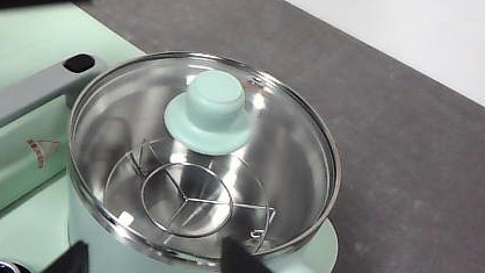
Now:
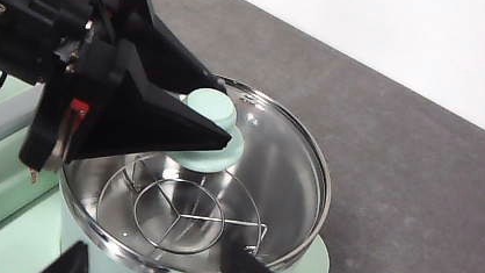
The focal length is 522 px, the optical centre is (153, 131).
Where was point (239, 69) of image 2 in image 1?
[247, 52]
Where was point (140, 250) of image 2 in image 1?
[148, 233]
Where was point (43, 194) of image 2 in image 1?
[51, 177]
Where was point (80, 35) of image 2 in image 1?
moved
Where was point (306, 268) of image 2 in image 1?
[316, 251]
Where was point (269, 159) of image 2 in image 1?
[278, 142]
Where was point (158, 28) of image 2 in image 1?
moved
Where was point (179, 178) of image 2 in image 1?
[186, 162]
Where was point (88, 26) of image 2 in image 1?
moved
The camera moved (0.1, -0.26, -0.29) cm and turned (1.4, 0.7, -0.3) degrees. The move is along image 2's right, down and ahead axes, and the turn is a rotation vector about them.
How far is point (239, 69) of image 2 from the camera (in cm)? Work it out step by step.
In image 1: (247, 52)
Lens distortion: small
With the camera's turn undone = (247, 52) rotated by (-1.4, -0.7, 0.3) degrees = (241, 66)
Parallax in y = 66 - 69 = -3 px, too small to triangulate
Depth by eye ≈ 62.3 cm
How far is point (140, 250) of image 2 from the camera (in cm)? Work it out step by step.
In image 1: (148, 233)
Lens distortion: small
With the camera's turn undone = (148, 233) rotated by (-1.4, -0.7, 0.3) degrees = (141, 246)
Parallax in y = 246 - 250 = -4 px, too small to triangulate
Depth by eye ≈ 34.3 cm
